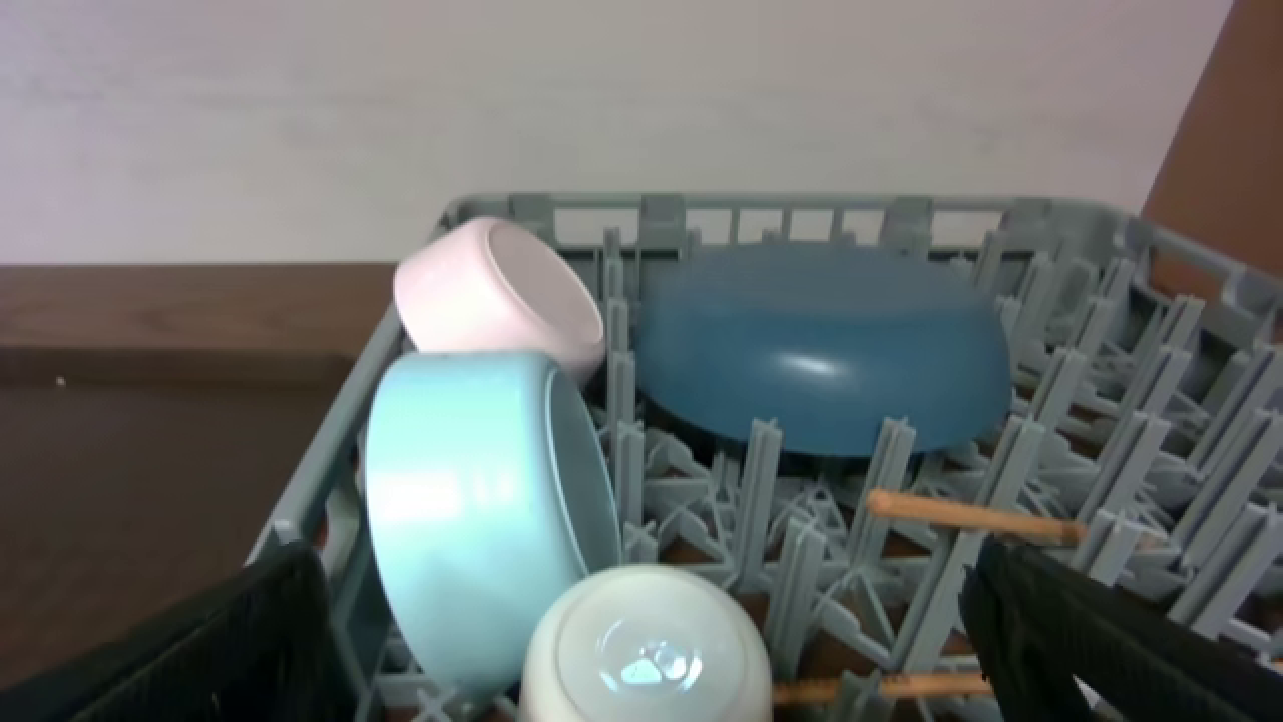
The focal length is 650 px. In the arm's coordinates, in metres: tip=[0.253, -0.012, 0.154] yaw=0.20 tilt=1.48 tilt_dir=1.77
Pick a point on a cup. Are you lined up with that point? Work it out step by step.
Cup: pixel (642, 652)
Spot straight below the gripper: below the picture
Error right in the picture: about 0.002 m
Error up in the picture: about 0.031 m
Picture right, in the arm's axes = (cos(yaw), sin(yaw)) = (cos(0.20), sin(0.20)) = (0.980, 0.199)
Picture up, in the arm's axes = (-sin(yaw), cos(yaw)) = (-0.199, 0.980)
Move = error right * picture right + error up * picture up = 0.002 * (0.980, 0.199) + 0.031 * (-0.199, 0.980) = (-0.004, 0.031) m
Target = tip + move = (0.253, -0.012) + (-0.004, 0.031) = (0.249, 0.019) m
Length of the move = sqrt((-0.004)^2 + 0.031^2) = 0.031 m
Lined up (within 0.02 m)? 0.031 >= 0.02, so no
